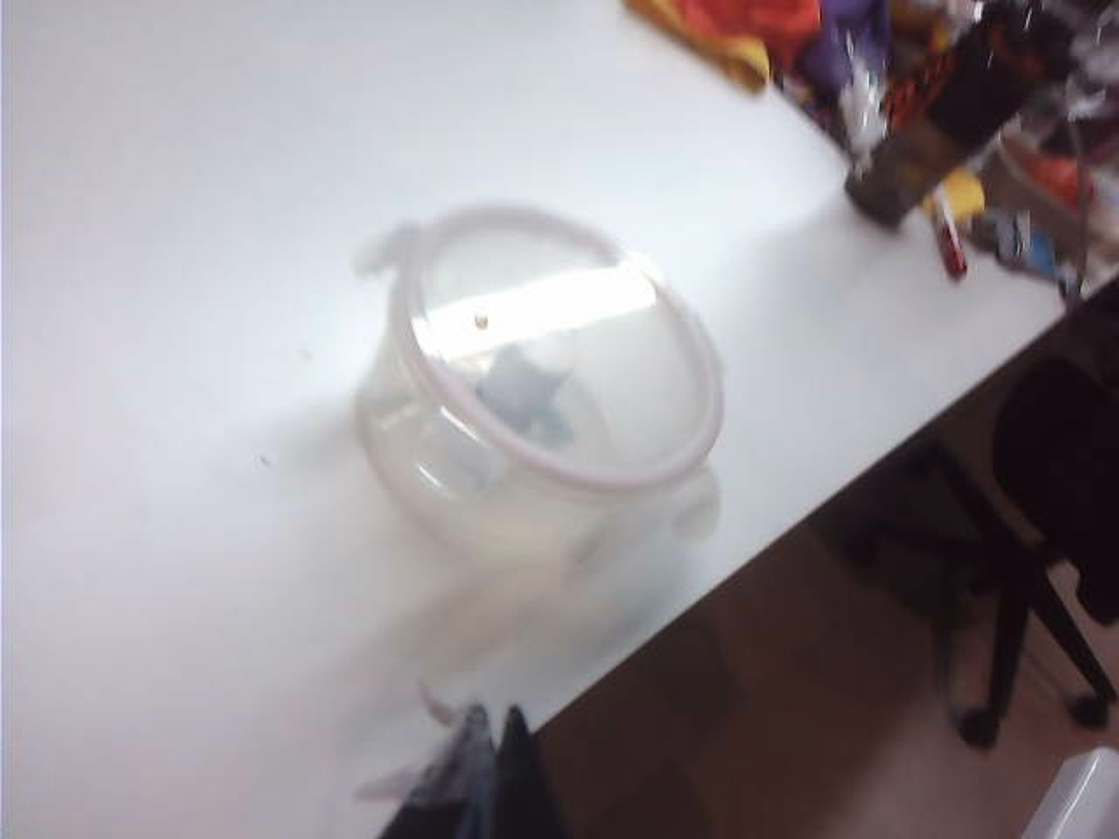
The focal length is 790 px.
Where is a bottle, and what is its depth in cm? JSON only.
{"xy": [950, 109], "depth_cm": 69.0}
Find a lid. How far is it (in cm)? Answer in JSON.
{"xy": [546, 332], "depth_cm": 36.6}
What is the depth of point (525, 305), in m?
0.367
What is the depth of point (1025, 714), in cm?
160.2
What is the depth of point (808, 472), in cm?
50.6
